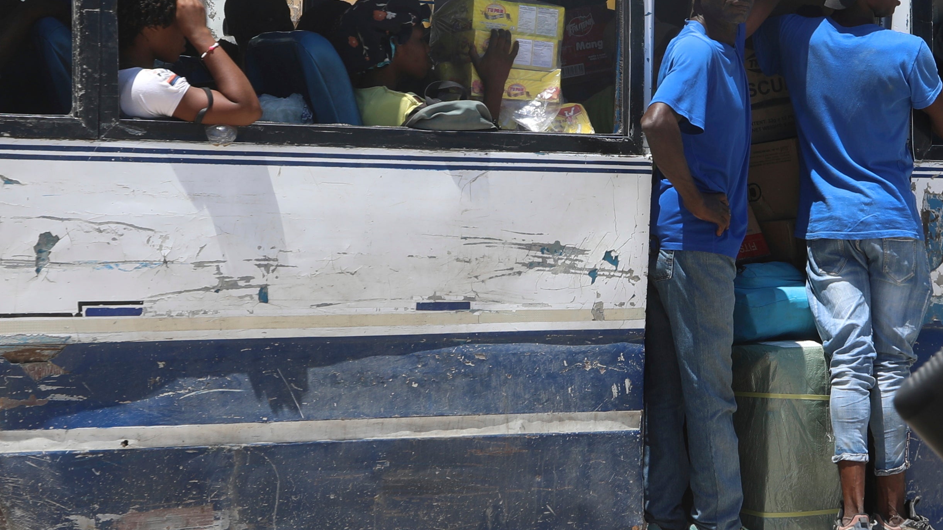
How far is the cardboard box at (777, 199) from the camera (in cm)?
575.4
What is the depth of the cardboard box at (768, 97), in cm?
579.3
